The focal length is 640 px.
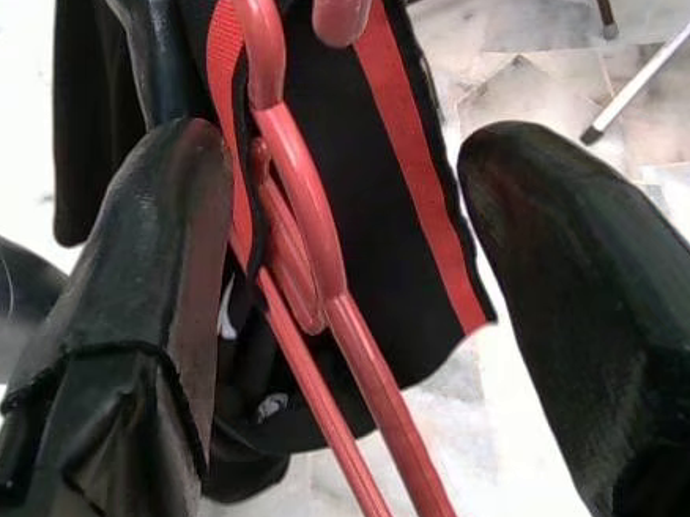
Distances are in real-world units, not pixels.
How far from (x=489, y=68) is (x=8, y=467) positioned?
41.21 inches

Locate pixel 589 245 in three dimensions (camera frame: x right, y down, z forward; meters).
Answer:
(0.026, -0.001, 0.070)

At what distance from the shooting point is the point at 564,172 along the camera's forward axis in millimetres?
80

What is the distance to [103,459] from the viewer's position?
0.065 meters

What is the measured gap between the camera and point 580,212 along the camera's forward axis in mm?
73

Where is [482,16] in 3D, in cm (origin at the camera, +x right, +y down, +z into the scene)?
(23.5, -41.5, 108.8)

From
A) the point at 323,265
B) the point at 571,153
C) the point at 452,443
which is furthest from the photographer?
the point at 452,443

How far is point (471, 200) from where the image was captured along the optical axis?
0.102 metres

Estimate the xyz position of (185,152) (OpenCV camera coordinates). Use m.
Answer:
(-0.021, -0.014, 0.082)

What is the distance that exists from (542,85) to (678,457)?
1.028m

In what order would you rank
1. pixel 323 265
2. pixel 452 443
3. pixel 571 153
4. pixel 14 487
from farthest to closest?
pixel 452 443 → pixel 323 265 → pixel 571 153 → pixel 14 487

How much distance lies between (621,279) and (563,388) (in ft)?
0.058

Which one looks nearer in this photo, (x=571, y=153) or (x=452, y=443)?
(x=571, y=153)

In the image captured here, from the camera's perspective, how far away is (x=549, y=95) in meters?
1.008

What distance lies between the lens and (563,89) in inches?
39.96

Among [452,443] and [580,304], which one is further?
[452,443]

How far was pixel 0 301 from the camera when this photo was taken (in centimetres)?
31.5

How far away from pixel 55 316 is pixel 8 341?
308 millimetres

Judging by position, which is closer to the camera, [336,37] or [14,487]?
[14,487]

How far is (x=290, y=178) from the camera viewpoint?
0.367ft

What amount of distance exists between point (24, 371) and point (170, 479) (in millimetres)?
19

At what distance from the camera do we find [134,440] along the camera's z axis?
66 millimetres
